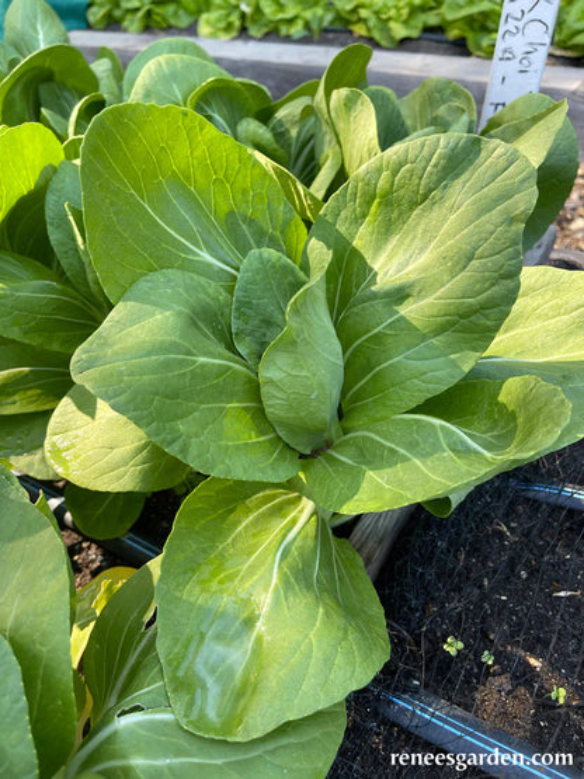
the large green leaf at (421, 265) aperture needed (metres): 0.09
